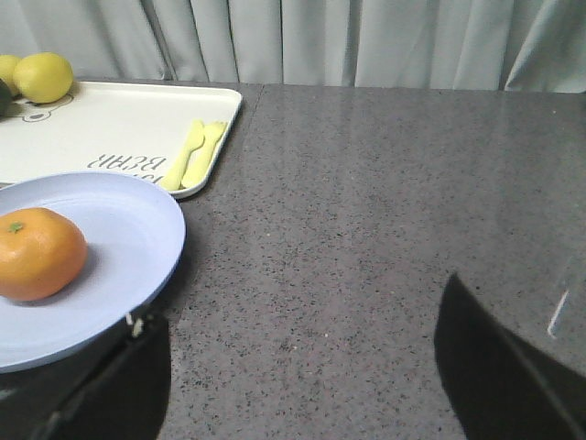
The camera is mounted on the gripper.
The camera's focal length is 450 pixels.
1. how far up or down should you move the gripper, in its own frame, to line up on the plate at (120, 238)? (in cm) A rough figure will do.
down: 10
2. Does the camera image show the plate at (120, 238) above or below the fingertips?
above
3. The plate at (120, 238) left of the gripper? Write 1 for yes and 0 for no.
1
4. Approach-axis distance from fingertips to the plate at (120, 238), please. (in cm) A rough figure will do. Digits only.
28
